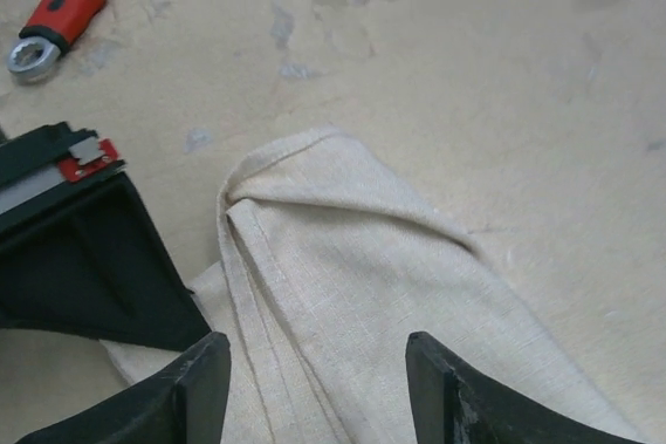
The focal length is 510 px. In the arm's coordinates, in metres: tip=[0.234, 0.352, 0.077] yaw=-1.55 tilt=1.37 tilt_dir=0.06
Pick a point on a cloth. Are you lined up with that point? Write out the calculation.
Cloth: pixel (345, 272)
Where the gripper would land if lowered vertically: (347, 399)
Error right in the image ≈ 0.002 m
Error up in the image ≈ 0.052 m
Image right, in the arm's axes = (cos(yaw), sin(yaw)) = (cos(-1.55), sin(-1.55)) = (0.021, -1.000)
Image up, in the arm's axes = (-sin(yaw), cos(yaw)) = (1.000, 0.021)
Move = error right × image right + error up × image up = 0.002 × (0.021, -1.000) + 0.052 × (1.000, 0.021) = (0.052, -0.001) m
Target = tip + move = (0.234, 0.352) + (0.052, -0.001) = (0.286, 0.351) m
Distance to move = √(0.052² + (-0.001)²) = 0.052 m
Lined up (within 0.02 m)? 0.052 ≥ 0.02, so no
